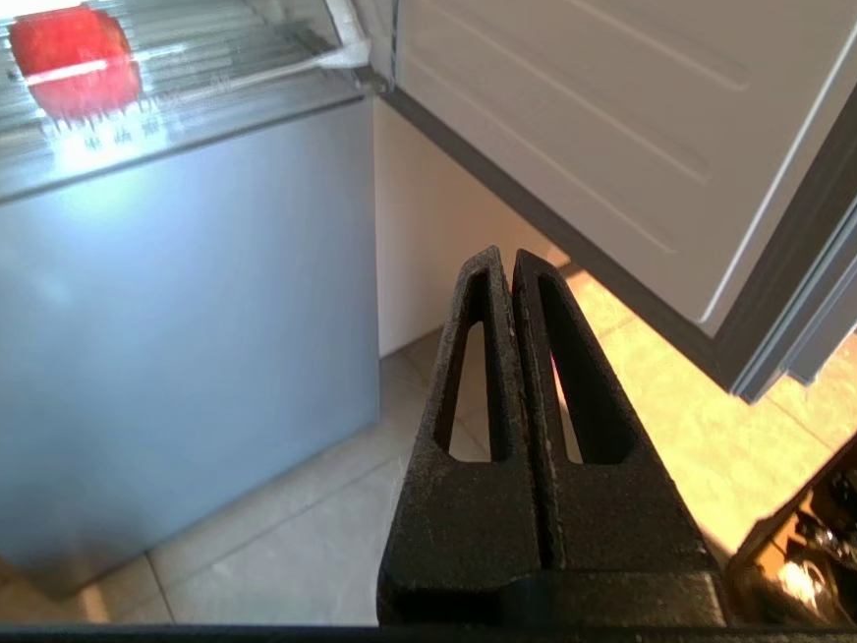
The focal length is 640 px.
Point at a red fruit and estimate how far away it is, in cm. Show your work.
Position in the image: (75, 53)
Edge pixels: (24, 78), (128, 43)
Apparent size = sqrt((128 - 24)^2 + (78 - 43)^2) = 110 px
Physical size ≈ 7.1 cm
Depth = focal length * physical size / apparent size = 640 * 7.1 / 110 = 41.3 cm
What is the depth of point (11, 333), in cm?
67.3
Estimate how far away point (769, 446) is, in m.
1.332
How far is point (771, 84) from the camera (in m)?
0.315
